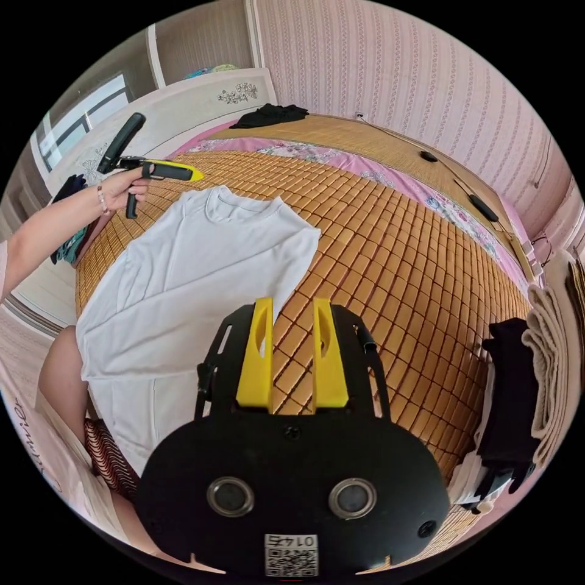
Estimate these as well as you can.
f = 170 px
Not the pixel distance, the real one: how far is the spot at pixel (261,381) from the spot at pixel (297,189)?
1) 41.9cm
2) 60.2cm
1)
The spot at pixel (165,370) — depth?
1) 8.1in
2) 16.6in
1)
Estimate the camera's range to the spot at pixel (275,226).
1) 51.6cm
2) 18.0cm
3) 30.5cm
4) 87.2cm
3)
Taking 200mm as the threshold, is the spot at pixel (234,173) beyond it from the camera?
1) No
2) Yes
2)
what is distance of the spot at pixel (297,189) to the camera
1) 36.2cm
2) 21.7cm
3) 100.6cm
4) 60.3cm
1)
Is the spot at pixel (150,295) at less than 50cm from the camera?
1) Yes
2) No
1)
